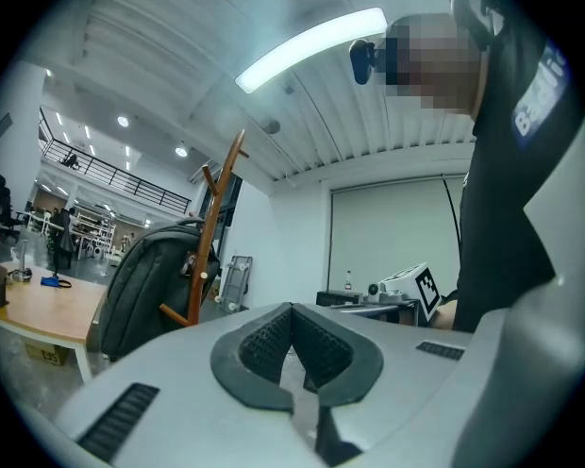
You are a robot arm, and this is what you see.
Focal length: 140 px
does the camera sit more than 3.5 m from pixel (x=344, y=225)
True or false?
False.
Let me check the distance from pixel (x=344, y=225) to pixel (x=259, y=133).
It's about 1.78 m.
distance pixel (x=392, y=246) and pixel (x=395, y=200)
Best guess: 0.67 m.
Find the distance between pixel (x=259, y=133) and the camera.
1.67 m or so.
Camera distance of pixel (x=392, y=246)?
Close to 1.63 m.
